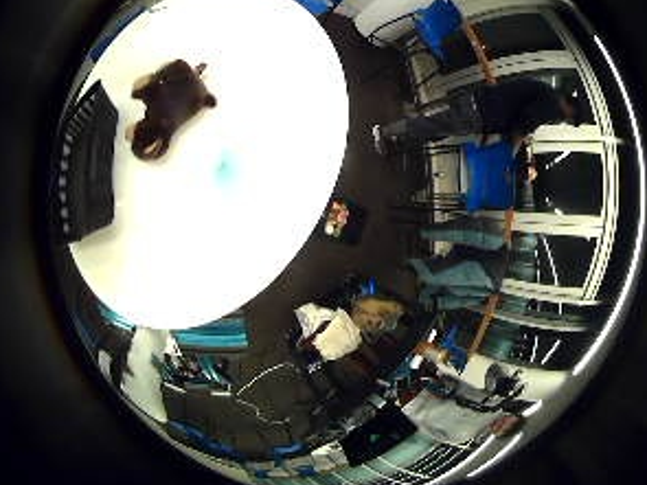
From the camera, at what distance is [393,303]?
1.03 m

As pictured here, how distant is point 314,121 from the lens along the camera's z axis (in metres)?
0.33

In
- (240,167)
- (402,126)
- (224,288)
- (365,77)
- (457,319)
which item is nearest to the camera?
(240,167)

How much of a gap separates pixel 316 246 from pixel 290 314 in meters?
0.58

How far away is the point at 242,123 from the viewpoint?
0.27m

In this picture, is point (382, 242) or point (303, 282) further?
point (382, 242)

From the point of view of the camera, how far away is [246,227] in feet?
1.10

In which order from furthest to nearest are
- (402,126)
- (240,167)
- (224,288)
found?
(402,126) → (224,288) → (240,167)

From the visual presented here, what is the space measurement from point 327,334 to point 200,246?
3.341 feet

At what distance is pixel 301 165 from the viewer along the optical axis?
348 mm

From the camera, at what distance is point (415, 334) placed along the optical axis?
76.2 centimetres

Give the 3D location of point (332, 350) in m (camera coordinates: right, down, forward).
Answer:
(0.040, 0.794, 1.124)

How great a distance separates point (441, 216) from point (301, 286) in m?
1.92

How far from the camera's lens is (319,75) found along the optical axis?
0.29 meters

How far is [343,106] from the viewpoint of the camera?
0.34m

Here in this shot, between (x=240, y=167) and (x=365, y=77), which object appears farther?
(x=365, y=77)

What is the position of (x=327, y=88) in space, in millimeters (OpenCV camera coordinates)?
(-2, -398, 310)

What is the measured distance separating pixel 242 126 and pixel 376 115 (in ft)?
4.93

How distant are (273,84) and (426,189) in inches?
84.32

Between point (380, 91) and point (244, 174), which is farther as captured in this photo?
point (380, 91)

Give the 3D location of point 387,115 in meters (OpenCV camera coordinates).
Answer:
(0.637, -1.286, 1.257)

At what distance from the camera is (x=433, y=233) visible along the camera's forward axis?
1041 millimetres

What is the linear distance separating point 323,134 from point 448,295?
1369 mm
